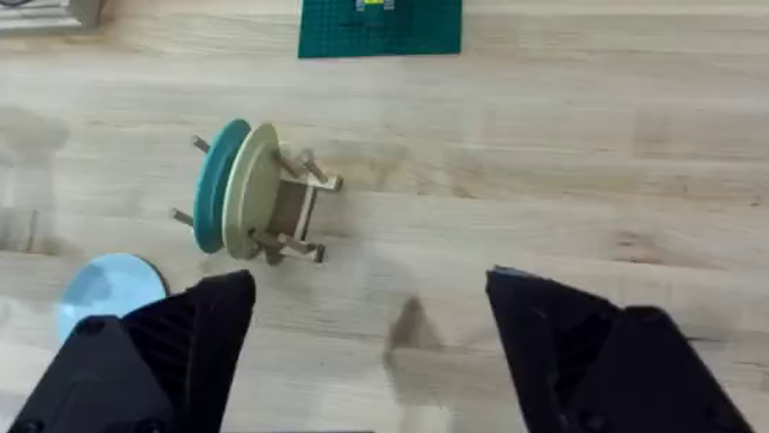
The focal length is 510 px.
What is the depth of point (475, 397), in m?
0.427
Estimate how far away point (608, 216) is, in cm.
43.5
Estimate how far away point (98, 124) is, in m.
0.547
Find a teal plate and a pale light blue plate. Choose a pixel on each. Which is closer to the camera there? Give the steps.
Teal plate: at (229, 140), depth ≈ 39.2 cm
Pale light blue plate: at (116, 285), depth ≈ 50.1 cm
Depths: 39.2 < 50.1
Answer: teal plate
